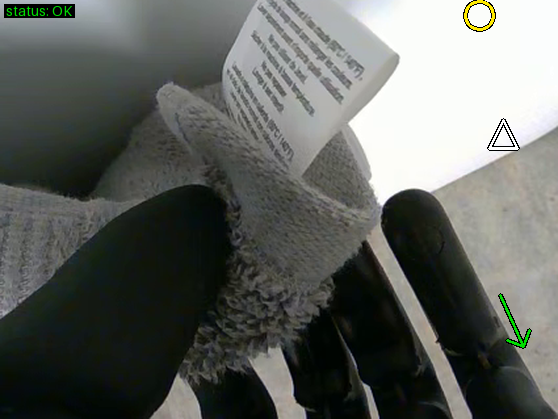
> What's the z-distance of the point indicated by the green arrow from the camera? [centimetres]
54.8 cm
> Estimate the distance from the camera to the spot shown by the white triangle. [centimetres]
51.1 cm
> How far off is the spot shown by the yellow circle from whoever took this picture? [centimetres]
26.7 cm
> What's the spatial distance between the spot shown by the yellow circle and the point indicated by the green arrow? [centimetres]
40.3 cm
